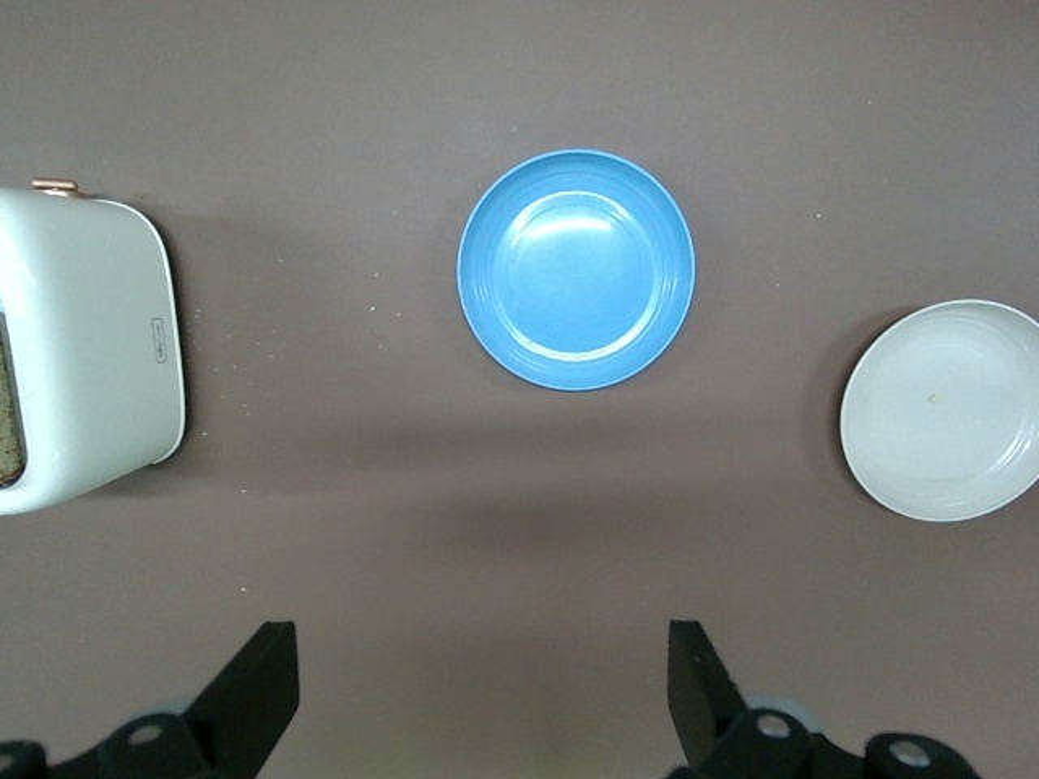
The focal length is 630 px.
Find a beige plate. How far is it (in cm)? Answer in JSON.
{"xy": [942, 411], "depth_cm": 55.2}
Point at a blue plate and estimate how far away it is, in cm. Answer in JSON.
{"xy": [577, 270], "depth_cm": 54.2}
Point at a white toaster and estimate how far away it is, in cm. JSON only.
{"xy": [81, 374], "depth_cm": 43.5}
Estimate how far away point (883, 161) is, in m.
0.526
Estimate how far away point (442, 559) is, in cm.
59.9
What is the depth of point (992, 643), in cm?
60.3
